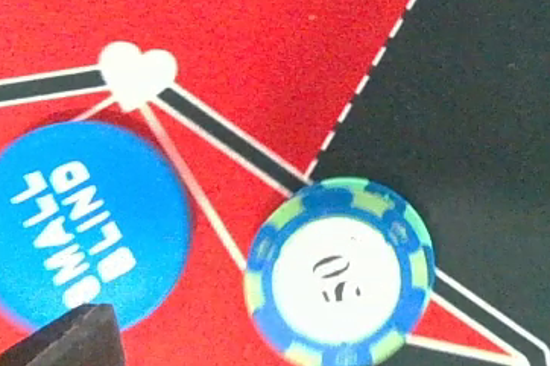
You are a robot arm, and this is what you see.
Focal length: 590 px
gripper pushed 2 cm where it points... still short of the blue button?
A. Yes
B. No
A.
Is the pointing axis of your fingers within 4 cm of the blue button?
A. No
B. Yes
A.
